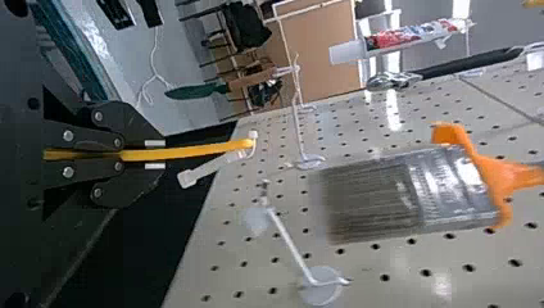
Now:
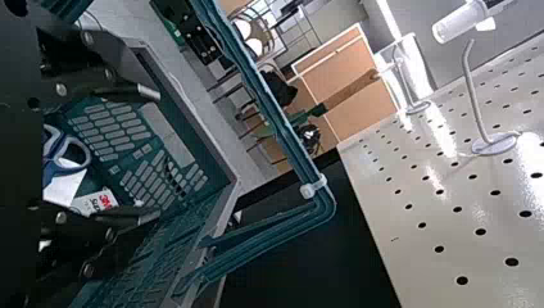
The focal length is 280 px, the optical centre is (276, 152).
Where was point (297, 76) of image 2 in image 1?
[275, 18]
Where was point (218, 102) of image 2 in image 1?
[186, 21]
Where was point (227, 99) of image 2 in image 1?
[197, 21]
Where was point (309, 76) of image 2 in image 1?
[287, 23]
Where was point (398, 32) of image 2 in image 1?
[390, 4]
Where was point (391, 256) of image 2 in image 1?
[203, 219]
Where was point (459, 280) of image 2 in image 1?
[223, 243]
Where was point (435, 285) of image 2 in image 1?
[209, 243]
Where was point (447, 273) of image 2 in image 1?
[219, 238]
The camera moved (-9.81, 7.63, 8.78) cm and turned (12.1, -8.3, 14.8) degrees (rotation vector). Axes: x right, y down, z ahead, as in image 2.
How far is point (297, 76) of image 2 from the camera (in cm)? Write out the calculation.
In image 1: (275, 18)
Lens distortion: small
With the camera's turn undone = (275, 18) rotated by (-12.1, 8.3, -14.8) degrees = (289, 83)
Parallax in x = 289 - 297 = -8 px, too small to triangulate
Depth by eye ~ 363.0 cm
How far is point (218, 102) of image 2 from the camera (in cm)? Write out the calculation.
In image 1: (186, 21)
Lens distortion: small
With the camera's turn undone = (186, 21) rotated by (-12.1, 8.3, -14.8) degrees = (213, 110)
Parallax in y = 110 - 102 = 8 px, too small to triangulate
Depth by eye ~ 359.7 cm
